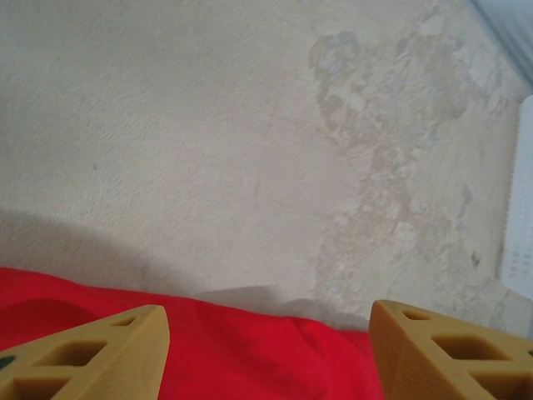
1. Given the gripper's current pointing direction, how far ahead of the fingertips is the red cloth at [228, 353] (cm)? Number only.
4.7
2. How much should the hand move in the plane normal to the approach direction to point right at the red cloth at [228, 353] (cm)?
left 1.9 and down 7.6
